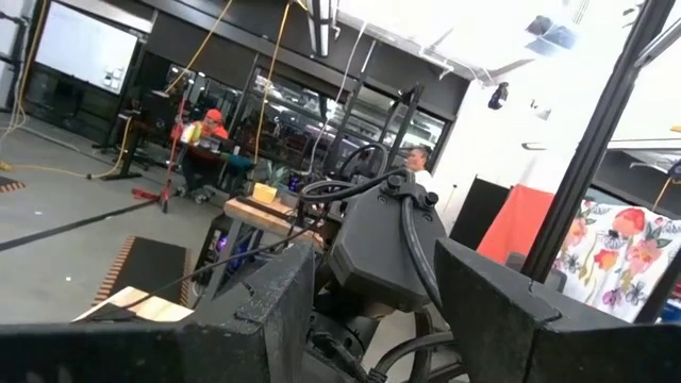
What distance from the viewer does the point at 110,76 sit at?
4.464 meters

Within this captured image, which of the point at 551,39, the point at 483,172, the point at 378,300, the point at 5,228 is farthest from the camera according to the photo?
the point at 483,172

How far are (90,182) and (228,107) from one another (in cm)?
187.5

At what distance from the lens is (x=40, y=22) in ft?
14.006

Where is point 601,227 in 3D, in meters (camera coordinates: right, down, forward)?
(2.138, 0.270, 2.825)

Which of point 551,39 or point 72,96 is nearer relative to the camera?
point 551,39

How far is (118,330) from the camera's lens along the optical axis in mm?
35

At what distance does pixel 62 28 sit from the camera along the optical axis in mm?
4334

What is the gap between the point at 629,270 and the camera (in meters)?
2.445

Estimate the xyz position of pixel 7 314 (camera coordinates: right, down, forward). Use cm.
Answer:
(-158.9, 56.6, 161.3)

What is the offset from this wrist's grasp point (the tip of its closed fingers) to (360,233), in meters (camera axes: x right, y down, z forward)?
(-0.001, 0.003, 0.090)

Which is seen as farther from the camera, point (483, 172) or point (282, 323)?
point (483, 172)

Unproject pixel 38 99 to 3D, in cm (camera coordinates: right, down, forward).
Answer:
(-404.7, -126.2, 450.8)

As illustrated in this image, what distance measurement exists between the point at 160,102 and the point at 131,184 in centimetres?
105.6

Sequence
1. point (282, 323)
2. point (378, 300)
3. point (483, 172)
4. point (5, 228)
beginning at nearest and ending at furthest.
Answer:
point (282, 323) → point (378, 300) → point (5, 228) → point (483, 172)

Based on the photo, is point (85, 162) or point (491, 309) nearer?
point (491, 309)

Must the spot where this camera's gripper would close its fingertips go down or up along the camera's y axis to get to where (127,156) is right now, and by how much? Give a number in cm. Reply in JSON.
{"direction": "up", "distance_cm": 47.1}

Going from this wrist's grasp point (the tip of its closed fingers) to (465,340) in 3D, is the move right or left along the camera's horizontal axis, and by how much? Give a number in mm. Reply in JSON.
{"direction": "right", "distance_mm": 20}

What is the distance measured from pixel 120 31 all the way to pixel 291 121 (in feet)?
8.073

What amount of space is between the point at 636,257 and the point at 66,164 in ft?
17.880

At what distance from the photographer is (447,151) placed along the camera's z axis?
5127mm

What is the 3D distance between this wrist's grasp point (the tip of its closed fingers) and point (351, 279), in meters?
0.078

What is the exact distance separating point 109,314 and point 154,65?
15.790 ft

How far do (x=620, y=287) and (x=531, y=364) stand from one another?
3159mm

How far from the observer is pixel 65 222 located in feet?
8.560

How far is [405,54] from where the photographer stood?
500.5 cm

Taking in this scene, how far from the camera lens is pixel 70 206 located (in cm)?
289.0
